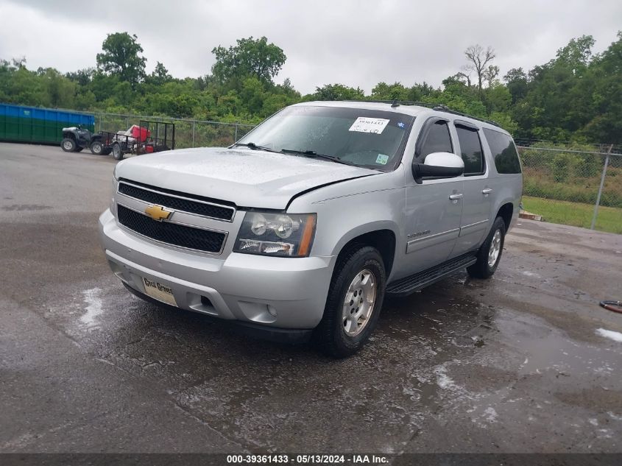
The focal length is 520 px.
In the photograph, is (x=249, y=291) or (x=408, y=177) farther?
(x=408, y=177)

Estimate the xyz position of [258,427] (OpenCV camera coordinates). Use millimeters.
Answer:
(-295, 1083, 2906)

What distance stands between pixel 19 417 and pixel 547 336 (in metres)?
4.29

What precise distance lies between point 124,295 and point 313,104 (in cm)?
263

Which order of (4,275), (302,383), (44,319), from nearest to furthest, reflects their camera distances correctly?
(302,383) → (44,319) → (4,275)

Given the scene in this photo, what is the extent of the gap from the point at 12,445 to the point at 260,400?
1326 mm

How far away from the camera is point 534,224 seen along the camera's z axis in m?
13.1

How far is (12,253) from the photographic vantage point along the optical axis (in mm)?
5941

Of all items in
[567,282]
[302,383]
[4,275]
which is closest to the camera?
[302,383]

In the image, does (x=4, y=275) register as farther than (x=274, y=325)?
Yes

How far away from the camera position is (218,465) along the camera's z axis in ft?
8.38

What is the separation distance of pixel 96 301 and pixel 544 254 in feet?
24.3

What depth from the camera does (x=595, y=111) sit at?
4684cm

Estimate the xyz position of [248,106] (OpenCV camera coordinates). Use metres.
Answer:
(-6.71, -13.58, 55.94)

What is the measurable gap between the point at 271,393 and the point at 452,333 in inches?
81.3

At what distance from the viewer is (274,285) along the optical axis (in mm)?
3166

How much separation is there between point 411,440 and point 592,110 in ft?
171

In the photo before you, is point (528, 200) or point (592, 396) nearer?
point (592, 396)

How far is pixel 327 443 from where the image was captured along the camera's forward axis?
9.21 feet

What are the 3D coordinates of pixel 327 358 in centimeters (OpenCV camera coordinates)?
(12, 93, 386)

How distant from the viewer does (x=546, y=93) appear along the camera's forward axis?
5466cm

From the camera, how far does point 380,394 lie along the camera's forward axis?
341 cm

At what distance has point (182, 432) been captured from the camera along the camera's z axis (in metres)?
2.79
